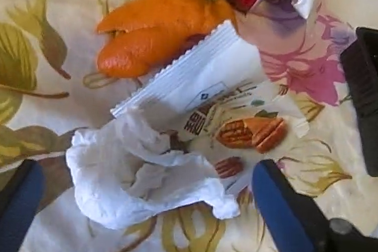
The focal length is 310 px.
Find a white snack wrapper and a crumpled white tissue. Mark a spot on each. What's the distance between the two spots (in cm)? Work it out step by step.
White snack wrapper: pixel (211, 88), depth ≈ 13.2 cm
Crumpled white tissue: pixel (145, 184), depth ≈ 12.0 cm
Offset in the image plane ≈ 4.7 cm
Depth offset = 13.2 - 12.0 = 1.2 cm
Total distance = √(offset in the image plane² + depth offset²) = √(4.7² + 1.2²) = 4.9 cm
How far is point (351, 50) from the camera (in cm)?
19.0
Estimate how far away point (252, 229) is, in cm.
15.1
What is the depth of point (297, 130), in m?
0.173
